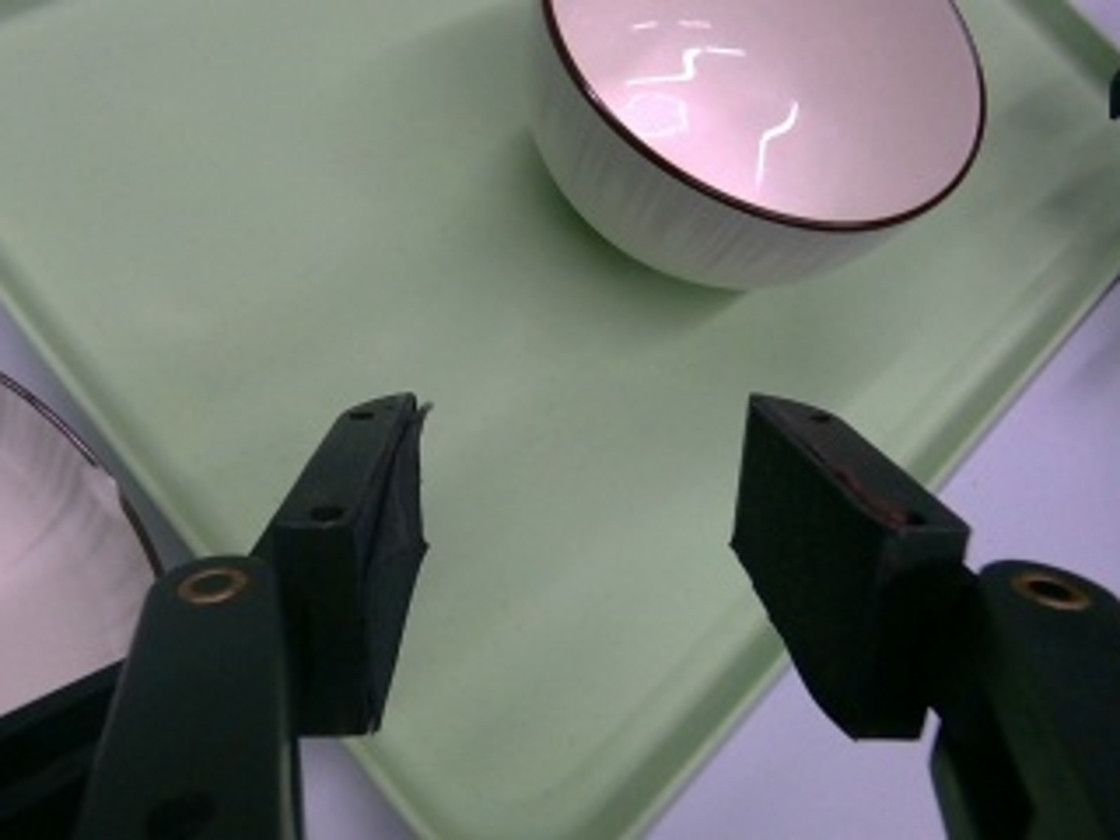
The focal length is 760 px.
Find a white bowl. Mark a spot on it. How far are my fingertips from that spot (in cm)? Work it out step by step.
Where the fingertips would meet: at (572, 470), depth ≈ 11.4 cm
White bowl: at (757, 127), depth ≈ 23.1 cm
Forward = object depth - fingertip depth = 23.1 - 11.4 = 11.7 cm
Right of the fingertips ≈ 6.6 cm
Down from the fingertips ≈ -9.7 cm
Total distance = √(forward² + right² + down²) = √(11.7² + 6.6² + (-9.7)²) = 16.6 cm
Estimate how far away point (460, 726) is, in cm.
17.3
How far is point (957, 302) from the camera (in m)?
0.254
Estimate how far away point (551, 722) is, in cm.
17.9
